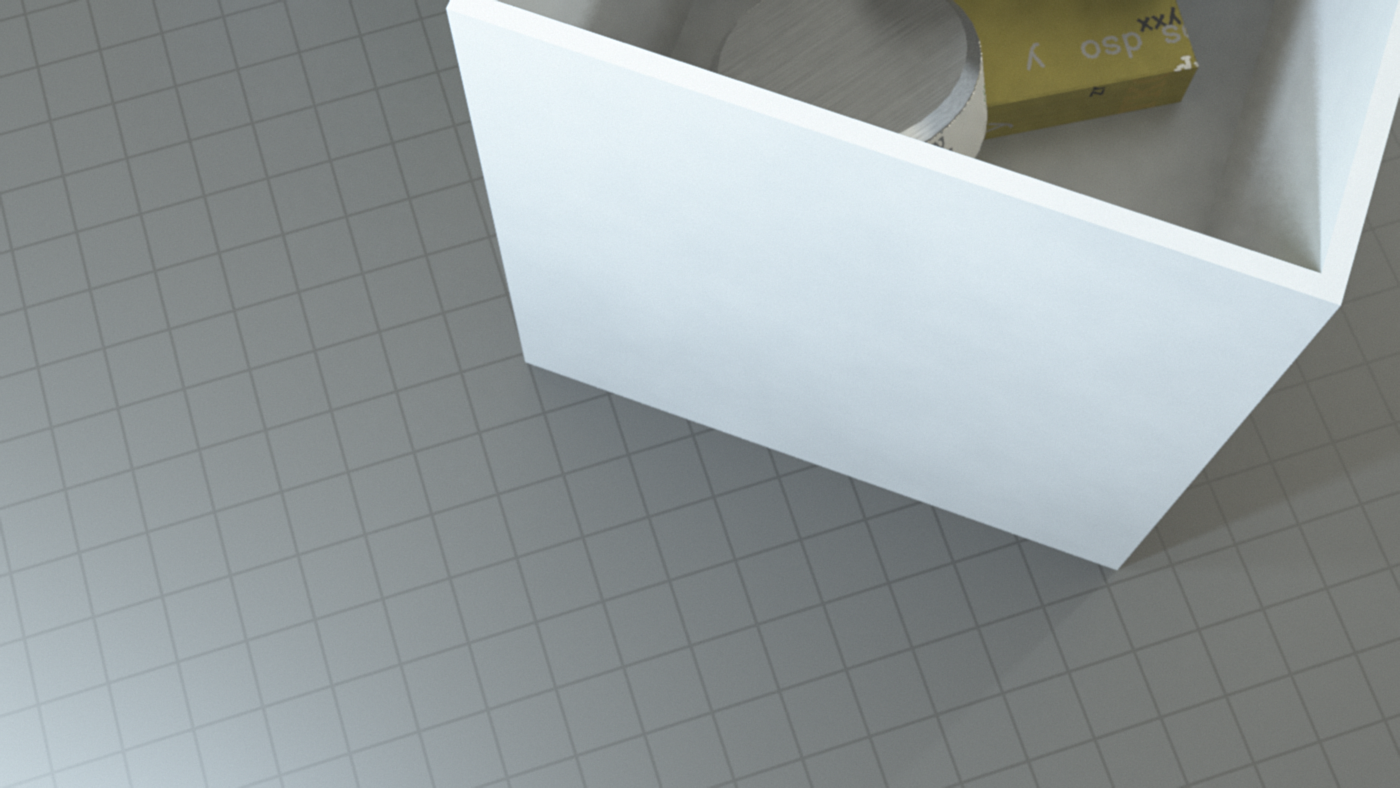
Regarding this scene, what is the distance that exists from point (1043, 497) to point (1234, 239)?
0.093 meters

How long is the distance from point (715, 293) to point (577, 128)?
7.9 cm

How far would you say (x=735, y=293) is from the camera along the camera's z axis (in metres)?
0.512

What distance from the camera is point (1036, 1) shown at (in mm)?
642

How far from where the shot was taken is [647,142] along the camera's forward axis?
1.467 ft

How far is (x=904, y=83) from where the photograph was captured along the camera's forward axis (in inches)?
22.96

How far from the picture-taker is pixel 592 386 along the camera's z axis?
2.056 ft

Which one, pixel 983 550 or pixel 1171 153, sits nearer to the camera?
pixel 983 550

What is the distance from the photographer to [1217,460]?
24.40 inches

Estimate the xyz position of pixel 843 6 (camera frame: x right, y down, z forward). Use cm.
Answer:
(4.5, -12.2, 60.8)

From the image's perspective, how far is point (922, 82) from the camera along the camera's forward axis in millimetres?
582

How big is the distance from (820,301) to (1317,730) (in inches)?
8.79

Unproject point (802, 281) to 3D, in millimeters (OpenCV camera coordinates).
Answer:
(26, -28, 489)

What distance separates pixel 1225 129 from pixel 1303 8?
0.075 meters

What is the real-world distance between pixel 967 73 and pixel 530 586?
207 mm

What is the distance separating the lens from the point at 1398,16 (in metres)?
0.423

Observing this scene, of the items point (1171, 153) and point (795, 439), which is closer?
point (795, 439)

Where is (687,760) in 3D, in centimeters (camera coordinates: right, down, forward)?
(-0.4, 11.1, 58.7)

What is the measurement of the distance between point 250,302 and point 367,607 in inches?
4.38

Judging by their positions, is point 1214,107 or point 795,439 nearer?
point 795,439

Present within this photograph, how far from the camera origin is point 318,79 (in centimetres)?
66.3
